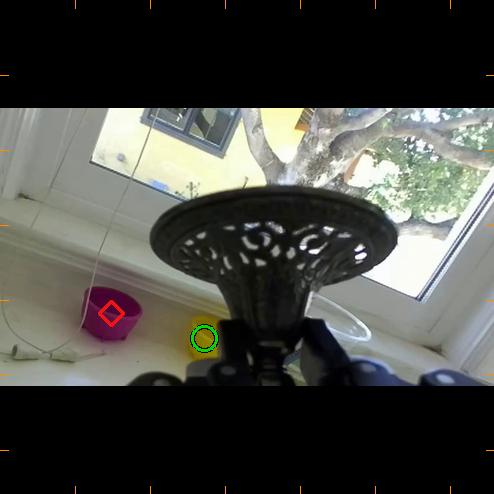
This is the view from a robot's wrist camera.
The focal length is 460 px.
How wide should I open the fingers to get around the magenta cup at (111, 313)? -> 0.059 meters
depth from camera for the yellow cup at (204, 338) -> 0.477 meters
